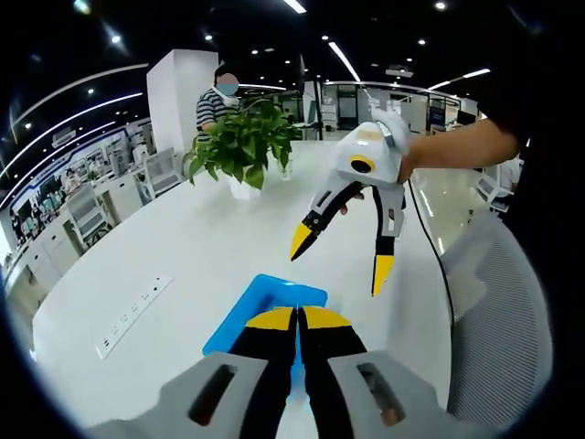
What's the distance to the spot at <368, 221> from the camera position? (Unit: meters)
About 0.51m
Which lies at the greater depth: the spot at <152, 248> or the spot at <425, 101>?
The spot at <425, 101>
Report the depth value at the spot at <337, 322>. (Unit: meters)
About 0.08m
Work out how far the spot at <392, 67> is from the camera's viewpoint. (Unit: meters)
About 3.58m
